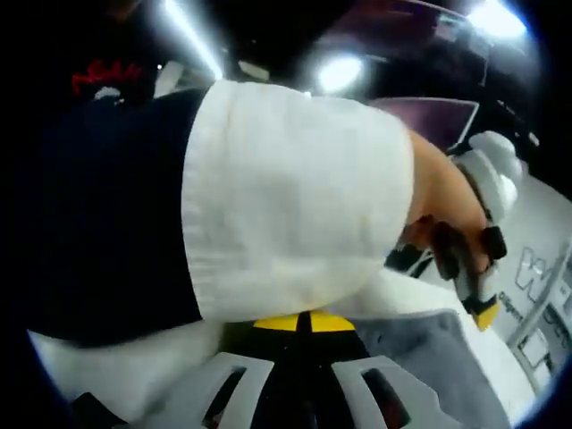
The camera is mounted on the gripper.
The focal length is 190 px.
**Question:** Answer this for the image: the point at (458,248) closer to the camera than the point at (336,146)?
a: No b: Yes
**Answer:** a: No

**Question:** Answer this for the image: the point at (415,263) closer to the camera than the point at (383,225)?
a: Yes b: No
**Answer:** b: No

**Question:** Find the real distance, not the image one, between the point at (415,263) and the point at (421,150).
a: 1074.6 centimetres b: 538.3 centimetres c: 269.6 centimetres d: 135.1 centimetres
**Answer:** c: 269.6 centimetres

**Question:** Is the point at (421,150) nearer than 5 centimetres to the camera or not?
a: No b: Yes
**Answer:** a: No

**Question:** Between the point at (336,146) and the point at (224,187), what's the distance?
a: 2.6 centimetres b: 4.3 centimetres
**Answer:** b: 4.3 centimetres

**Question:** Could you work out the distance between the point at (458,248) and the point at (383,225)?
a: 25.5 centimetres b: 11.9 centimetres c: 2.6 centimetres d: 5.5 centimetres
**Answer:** b: 11.9 centimetres

